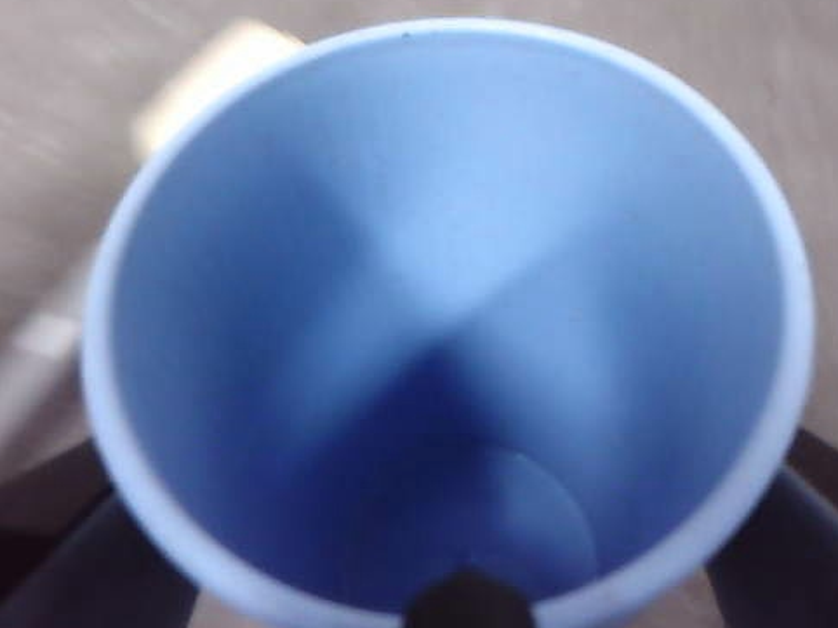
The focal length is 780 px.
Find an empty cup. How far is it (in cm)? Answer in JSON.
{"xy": [444, 312], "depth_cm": 13.8}
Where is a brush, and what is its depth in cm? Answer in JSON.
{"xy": [193, 84], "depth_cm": 32.8}
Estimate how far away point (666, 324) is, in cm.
10.7
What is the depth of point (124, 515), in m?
0.081
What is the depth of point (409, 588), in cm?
14.6
